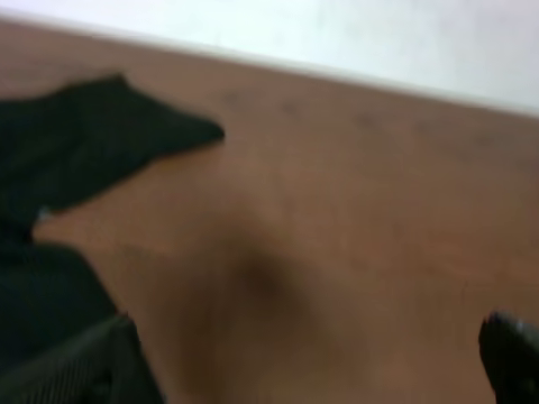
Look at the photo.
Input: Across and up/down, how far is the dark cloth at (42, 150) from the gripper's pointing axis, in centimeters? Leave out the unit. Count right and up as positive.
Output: -27.1, -4.1
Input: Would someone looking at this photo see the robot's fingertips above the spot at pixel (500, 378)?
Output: yes
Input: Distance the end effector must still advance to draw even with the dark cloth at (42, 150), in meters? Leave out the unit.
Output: 0.278
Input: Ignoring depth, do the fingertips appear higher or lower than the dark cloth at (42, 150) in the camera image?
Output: lower
